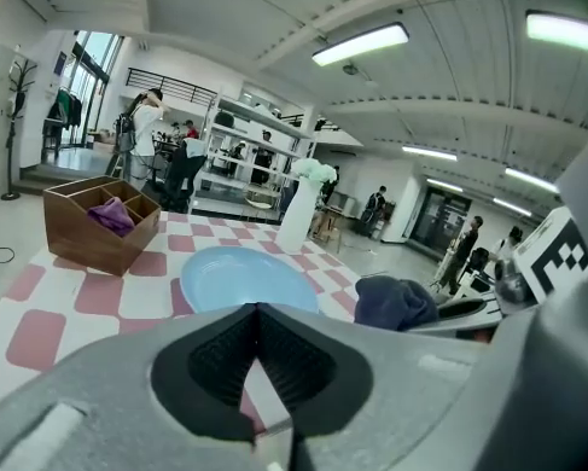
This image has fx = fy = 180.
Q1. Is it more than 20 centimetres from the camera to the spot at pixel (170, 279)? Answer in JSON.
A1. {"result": true}

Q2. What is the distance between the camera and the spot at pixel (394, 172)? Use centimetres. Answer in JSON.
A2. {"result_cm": 493.9}

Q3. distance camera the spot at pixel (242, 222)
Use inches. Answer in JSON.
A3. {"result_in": 26.7}

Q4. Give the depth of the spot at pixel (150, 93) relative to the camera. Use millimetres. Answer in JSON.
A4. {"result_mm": 1126}

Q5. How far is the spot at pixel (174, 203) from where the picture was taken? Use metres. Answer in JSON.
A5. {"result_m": 2.127}

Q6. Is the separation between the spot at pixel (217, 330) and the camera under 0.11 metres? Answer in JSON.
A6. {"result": true}

